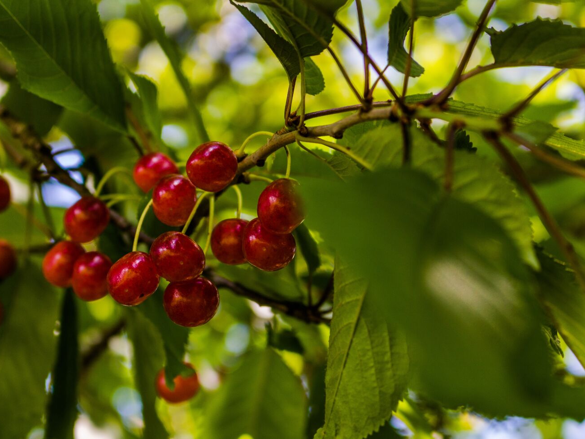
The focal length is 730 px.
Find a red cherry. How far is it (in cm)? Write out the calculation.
Position in the image: (281, 206)
Edges: (279, 232), (282, 179)
Size in the image = sqrt((282 - 279)^2 + (232 - 179)^2) = 53 px
Physical size: about 1.7 cm
Distance from the camera = focal length * physical size / size in the image = 730 * 1.7 / 53 = 23.4 cm
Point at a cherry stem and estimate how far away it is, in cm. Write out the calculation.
Position in the image: (140, 225)
Edges: (132, 250), (150, 199)
Size in the image = sqrt((150 - 132)^2 + (250 - 199)^2) = 54 px
Physical size: about 2.0 cm
Distance from the camera = focal length * physical size / size in the image = 730 * 2.0 / 54 = 27.0 cm
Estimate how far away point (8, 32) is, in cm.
29.8
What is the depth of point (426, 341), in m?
0.157
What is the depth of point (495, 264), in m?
0.171
